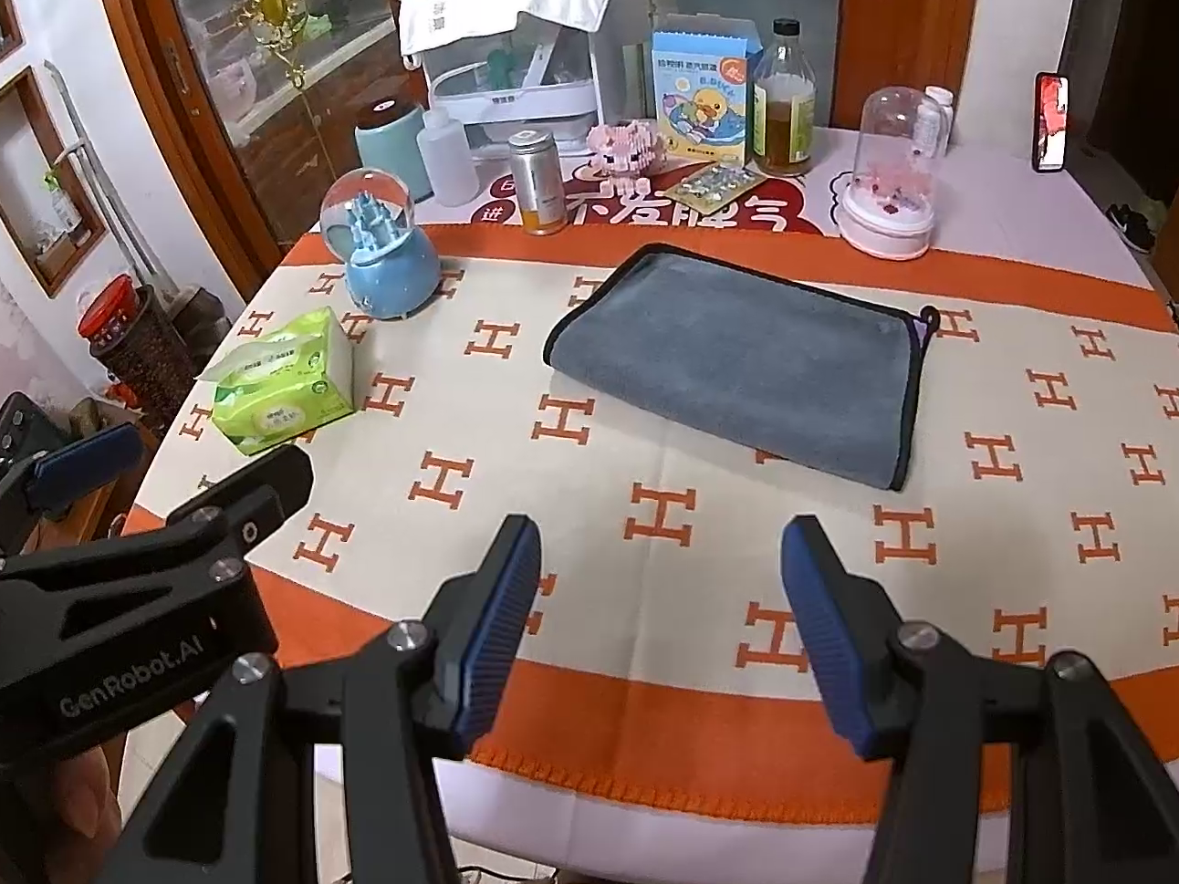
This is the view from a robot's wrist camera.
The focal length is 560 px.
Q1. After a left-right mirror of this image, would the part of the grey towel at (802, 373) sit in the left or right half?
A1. left

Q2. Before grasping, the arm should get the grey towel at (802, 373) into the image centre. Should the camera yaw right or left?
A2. right

